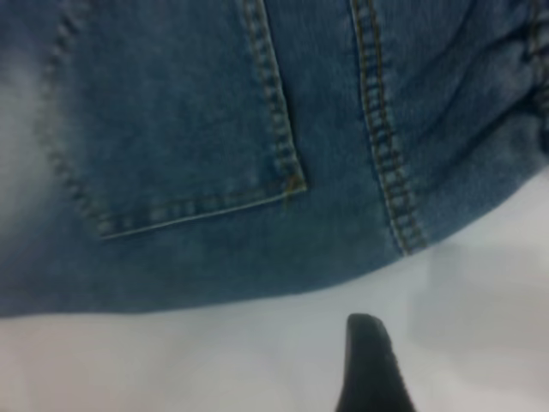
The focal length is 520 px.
Of the spot at pixel (x=287, y=393) and the spot at pixel (x=515, y=252), the more distant from the viewpoint is the spot at pixel (x=287, y=393).
The depth of the spot at pixel (x=180, y=275) is 24.2 cm.
Seen from the camera, the spot at pixel (x=369, y=249) lies at a depth of 21.0 cm.
